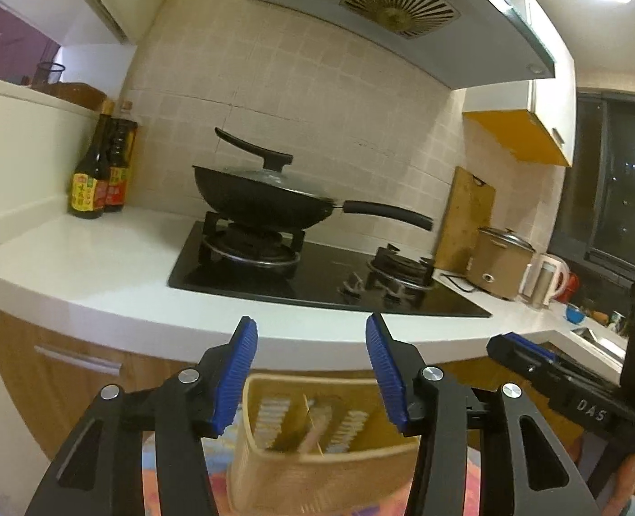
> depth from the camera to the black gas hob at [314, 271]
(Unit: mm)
Depth: 577 mm.
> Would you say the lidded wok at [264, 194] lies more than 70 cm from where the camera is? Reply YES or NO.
NO
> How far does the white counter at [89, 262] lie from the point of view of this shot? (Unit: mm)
309 mm or so.
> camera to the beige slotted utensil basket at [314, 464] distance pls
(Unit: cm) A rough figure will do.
Estimated at 13 cm.
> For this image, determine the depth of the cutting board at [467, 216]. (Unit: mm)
The depth is 1094 mm.
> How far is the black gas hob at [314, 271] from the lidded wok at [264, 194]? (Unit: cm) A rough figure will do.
That's roughly 21 cm.
